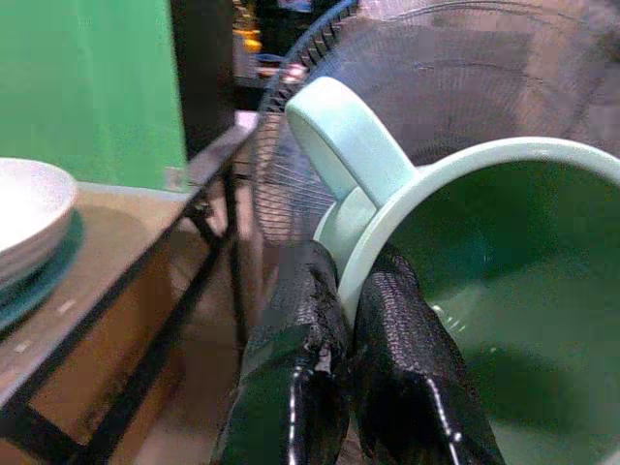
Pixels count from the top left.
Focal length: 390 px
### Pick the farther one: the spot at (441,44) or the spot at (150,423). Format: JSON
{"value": "spot at (150,423)"}

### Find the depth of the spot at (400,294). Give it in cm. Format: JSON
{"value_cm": 6.9}

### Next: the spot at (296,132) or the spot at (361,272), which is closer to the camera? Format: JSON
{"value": "spot at (361,272)"}

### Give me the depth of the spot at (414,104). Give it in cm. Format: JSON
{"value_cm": 36.1}

